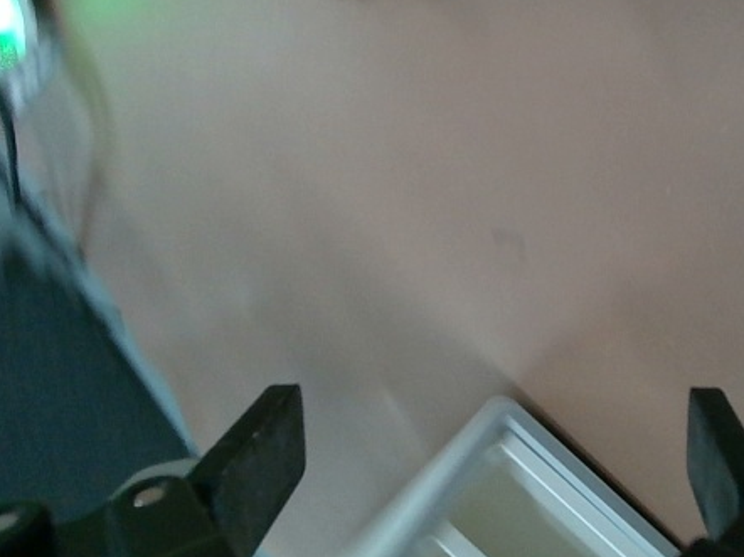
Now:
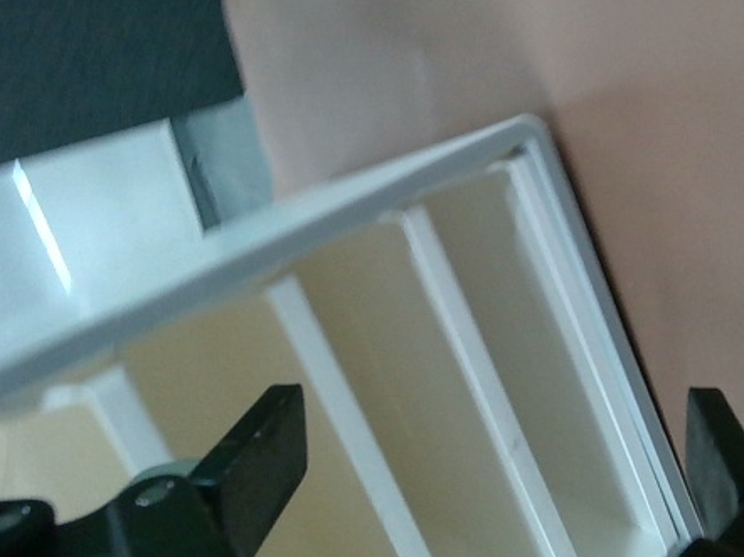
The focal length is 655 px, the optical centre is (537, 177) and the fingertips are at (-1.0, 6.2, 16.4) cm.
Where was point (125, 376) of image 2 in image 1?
out of view
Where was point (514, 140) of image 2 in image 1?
[495, 424]
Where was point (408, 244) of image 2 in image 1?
out of view
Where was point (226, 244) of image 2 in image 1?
out of view
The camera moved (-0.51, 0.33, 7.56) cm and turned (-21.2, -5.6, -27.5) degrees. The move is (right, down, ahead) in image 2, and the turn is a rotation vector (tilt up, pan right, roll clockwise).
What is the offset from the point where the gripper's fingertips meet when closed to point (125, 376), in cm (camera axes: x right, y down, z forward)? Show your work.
Same point in image 1: out of view, so can't triangulate
Estimated depth ≈ 22.4 cm
Right of the camera ≈ -14.3 cm
Down from the camera ≈ 6.9 cm
Offset = (right, down, depth) − fingertips = (-14.3, 6.9, 22.4) − (-1.0, 6.2, 16.4) = (-13.3, 0.7, 6.0) cm
Would the fingertips close on that exact spot? no
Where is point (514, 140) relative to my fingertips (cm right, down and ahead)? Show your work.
Same point in image 1: (495, 424)
Lens distortion: small, but the shift is too small to rely on once the turn is undone
Estimated depth ≈ 33.3 cm
Right of the camera = (x − centre x) × depth ÷ focal length = (514 − 537) × 33.3 ÷ 655 = -1.2 cm
Down from the camera = (y − centre y) × depth ÷ focal length = (140 − 177) × 33.3 ÷ 655 = -1.9 cm
Offset = (right, down, depth) − fingertips = (-1.2, -1.9, 33.3) − (-1.0, 6.2, 16.4) = (-0.2, -8.1, 16.9) cm
Would the fingertips close on that exact spot? no
